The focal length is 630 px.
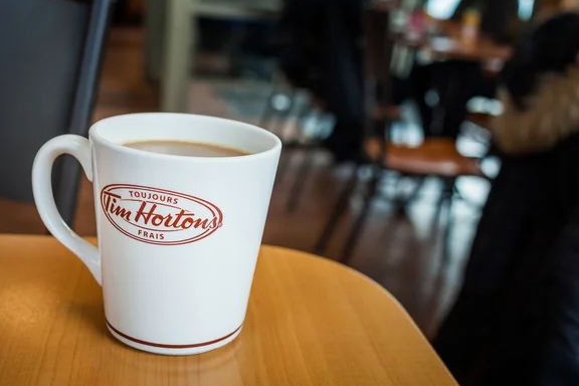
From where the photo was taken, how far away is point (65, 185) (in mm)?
614

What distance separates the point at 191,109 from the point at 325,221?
1.43m

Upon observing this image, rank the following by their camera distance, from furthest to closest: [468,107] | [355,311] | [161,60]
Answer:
[161,60] → [468,107] → [355,311]

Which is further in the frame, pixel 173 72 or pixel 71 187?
pixel 173 72

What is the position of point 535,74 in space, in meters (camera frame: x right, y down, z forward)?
(0.35, -0.17, 0.90)

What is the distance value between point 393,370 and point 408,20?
9.01 feet

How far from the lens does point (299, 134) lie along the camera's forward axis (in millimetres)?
3206

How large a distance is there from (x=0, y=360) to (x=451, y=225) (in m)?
2.03

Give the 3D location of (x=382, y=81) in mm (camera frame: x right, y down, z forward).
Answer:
(260, -311, 1767)

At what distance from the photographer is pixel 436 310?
173 cm

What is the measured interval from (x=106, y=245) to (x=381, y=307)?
0.19 meters

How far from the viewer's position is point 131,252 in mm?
335

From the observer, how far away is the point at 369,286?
17.8 inches

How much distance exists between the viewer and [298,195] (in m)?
2.51

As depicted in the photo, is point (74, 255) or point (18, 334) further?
point (74, 255)

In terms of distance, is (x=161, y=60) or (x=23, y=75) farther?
(x=161, y=60)

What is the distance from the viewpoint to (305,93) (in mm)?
2635

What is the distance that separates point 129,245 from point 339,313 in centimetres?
15

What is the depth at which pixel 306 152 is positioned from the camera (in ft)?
9.97

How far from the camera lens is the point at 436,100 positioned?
2.83m

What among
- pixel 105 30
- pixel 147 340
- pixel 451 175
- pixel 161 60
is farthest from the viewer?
pixel 161 60

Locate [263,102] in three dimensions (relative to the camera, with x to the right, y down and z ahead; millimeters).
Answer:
(-152, -539, 3747)

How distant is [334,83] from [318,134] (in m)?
0.96
